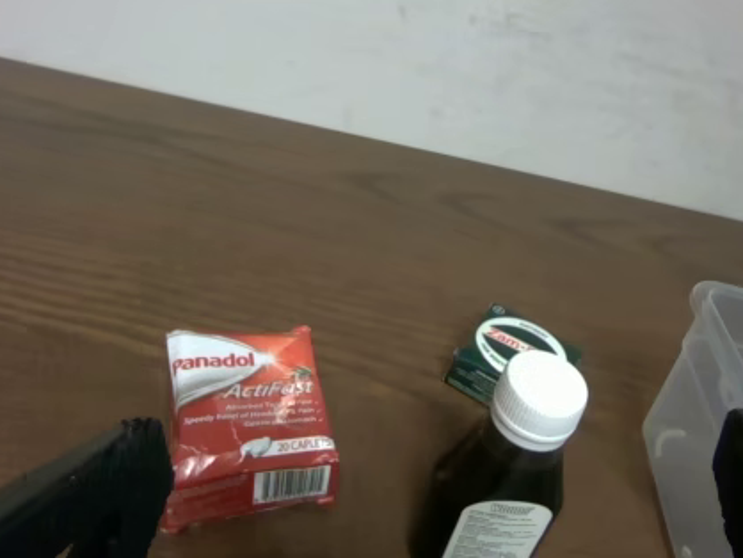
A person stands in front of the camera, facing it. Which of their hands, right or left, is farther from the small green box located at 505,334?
right
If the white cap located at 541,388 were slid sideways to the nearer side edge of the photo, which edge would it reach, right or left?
right
